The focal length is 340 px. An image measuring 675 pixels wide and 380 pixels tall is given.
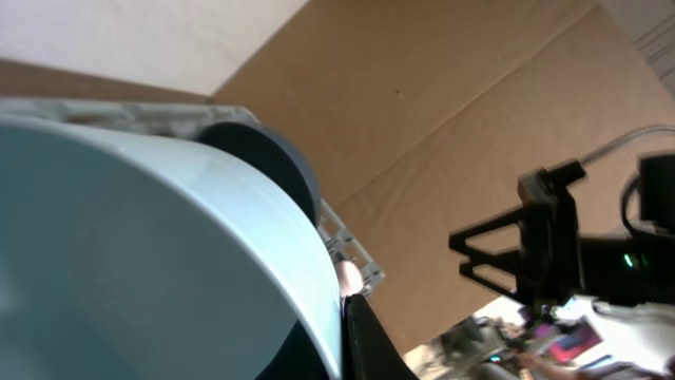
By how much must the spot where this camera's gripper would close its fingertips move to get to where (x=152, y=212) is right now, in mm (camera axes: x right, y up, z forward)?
(-62, 26, 19)

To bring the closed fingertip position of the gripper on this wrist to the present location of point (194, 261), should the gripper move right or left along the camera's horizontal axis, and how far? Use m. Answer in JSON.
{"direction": "left", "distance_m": 0.051}

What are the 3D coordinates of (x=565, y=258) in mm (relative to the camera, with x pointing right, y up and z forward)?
(184, -55, 277)

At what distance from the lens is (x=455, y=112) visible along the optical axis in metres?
0.760

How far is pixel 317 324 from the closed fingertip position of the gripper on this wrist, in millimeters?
31

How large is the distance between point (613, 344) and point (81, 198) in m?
3.178

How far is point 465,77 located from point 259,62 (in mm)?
475

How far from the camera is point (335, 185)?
83.8cm

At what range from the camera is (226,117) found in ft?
1.995

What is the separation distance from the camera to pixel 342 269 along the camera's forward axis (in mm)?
573

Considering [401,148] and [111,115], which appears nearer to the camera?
[111,115]

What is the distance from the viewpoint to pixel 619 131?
71.0cm

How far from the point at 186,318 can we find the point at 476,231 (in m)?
0.248

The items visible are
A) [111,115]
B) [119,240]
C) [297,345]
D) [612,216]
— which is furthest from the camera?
[612,216]

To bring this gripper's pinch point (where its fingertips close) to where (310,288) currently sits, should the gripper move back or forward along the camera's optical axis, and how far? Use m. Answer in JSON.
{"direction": "back", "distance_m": 0.021}

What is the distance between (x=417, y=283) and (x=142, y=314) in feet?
2.581

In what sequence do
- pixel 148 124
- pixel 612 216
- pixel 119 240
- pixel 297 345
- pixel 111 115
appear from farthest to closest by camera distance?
pixel 612 216 → pixel 148 124 → pixel 111 115 → pixel 119 240 → pixel 297 345

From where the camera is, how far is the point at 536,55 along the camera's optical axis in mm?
711

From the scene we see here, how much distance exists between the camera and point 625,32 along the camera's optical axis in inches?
27.12

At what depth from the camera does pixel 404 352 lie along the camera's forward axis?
88.6 centimetres

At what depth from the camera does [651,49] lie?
0.692 m

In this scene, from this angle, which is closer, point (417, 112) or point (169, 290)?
point (169, 290)

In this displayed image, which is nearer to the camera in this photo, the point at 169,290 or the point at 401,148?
the point at 169,290

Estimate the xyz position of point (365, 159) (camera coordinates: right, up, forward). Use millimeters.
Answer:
(60, 72, 815)

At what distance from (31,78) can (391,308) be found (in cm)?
81.4

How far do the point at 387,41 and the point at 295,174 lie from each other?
0.507m

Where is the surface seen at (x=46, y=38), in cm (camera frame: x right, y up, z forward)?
(-36.7, 19.0, 42.5)
